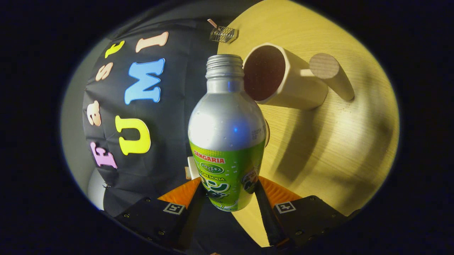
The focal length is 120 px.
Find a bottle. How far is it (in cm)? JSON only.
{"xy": [227, 126], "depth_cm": 7.1}
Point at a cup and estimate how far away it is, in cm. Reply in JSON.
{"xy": [282, 84], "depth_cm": 8.5}
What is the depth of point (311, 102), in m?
0.118
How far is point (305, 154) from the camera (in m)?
0.164
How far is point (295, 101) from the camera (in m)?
0.111
